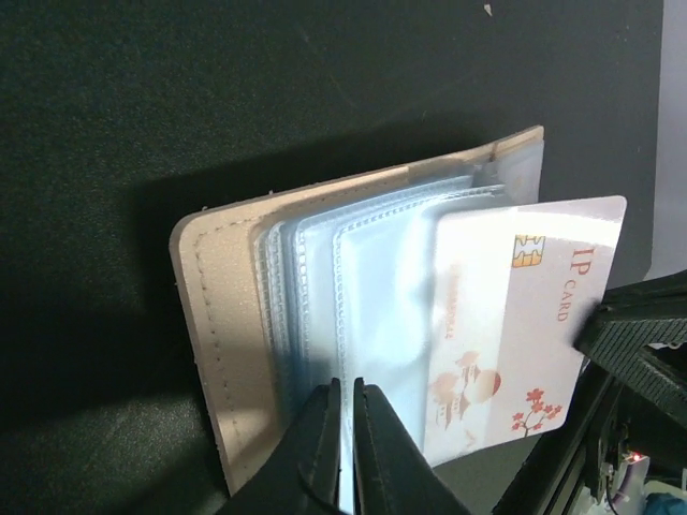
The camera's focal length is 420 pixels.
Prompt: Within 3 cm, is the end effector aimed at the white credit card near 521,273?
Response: no

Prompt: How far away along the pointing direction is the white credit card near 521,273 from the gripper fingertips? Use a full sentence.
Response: Moving straight along its axis, the tool tip reaches the level of the white credit card near 521,273 after 1.2 in.

